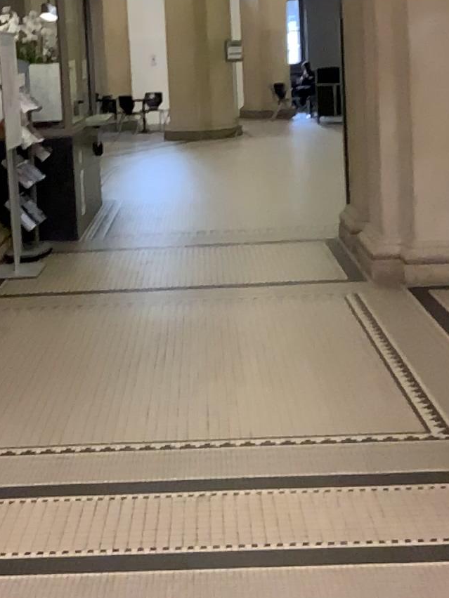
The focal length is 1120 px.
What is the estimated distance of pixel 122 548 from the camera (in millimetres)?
3673

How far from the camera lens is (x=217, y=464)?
4.31 m

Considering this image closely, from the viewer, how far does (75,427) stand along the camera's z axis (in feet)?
15.4

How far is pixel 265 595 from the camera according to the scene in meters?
3.34
